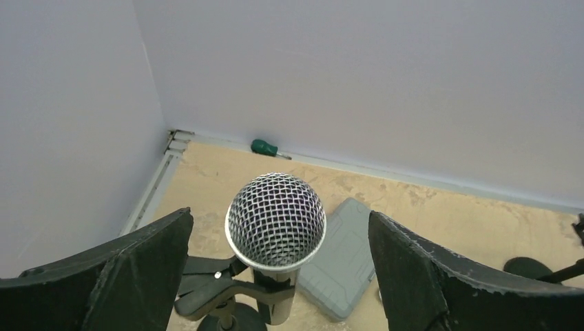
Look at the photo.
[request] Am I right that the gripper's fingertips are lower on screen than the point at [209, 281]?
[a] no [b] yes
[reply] [a]
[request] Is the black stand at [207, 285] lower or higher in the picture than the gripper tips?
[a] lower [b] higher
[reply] [a]
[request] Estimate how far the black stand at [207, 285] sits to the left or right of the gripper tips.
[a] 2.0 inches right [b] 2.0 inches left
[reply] [b]
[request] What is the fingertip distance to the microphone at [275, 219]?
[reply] 0.3 inches.
